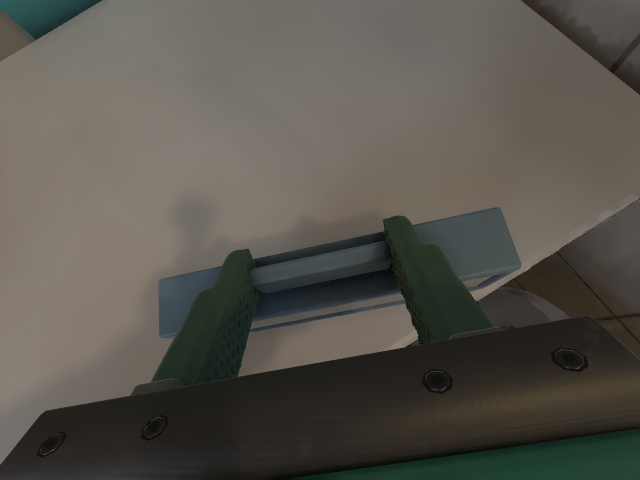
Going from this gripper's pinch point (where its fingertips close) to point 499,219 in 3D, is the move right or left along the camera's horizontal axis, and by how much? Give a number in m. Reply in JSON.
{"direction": "right", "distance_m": 0.081}

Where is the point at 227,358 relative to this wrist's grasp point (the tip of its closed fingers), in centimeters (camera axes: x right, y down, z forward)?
(-2.9, 3.2, -4.7)

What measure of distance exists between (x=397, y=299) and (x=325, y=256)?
0.073 m

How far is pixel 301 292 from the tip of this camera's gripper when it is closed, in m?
0.021

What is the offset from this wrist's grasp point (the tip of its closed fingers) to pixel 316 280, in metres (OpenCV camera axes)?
(-0.001, 0.012, -0.003)

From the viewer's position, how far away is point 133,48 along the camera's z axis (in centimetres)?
38.1

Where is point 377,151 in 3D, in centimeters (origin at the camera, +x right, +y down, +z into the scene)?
(5.0, -7.7, 29.3)

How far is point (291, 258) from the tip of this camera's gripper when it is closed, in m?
0.017

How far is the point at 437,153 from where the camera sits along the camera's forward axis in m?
0.283

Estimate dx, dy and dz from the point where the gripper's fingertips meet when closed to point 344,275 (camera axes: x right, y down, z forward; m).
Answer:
(0.011, 0.010, -0.003)

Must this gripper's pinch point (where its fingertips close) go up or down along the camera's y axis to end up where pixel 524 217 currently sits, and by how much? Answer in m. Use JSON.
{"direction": "up", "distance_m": 0.023}

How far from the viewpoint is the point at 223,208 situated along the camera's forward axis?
0.989ft

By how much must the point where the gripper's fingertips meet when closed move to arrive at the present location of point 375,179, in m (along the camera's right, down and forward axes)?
(0.047, -0.057, 0.133)

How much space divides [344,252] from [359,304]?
0.056 meters

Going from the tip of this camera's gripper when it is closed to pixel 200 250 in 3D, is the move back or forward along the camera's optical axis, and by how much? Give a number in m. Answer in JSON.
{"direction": "forward", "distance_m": 0.140}

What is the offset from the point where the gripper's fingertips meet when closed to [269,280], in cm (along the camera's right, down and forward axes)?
(-2.1, 1.1, -1.3)

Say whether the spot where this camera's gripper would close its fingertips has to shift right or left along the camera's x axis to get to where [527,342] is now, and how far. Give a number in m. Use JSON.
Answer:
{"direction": "right", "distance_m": 0.036}

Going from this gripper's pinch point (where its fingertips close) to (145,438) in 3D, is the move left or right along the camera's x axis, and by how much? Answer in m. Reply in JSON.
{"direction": "left", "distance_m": 0.030}

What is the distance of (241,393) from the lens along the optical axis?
0.063 m

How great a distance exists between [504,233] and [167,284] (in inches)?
6.35
